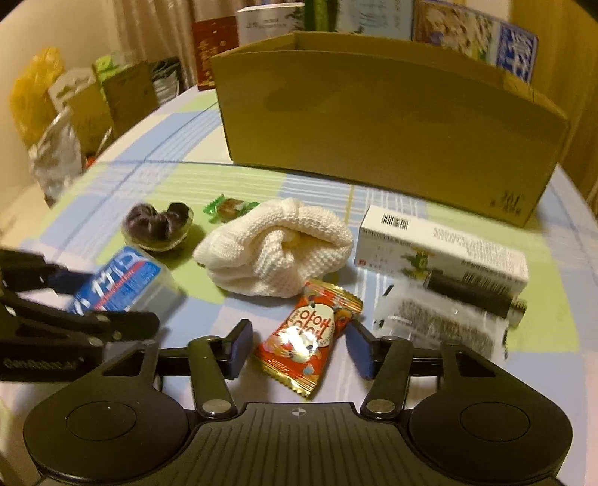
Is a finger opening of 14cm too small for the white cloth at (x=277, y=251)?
no

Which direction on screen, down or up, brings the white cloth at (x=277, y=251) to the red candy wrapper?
down

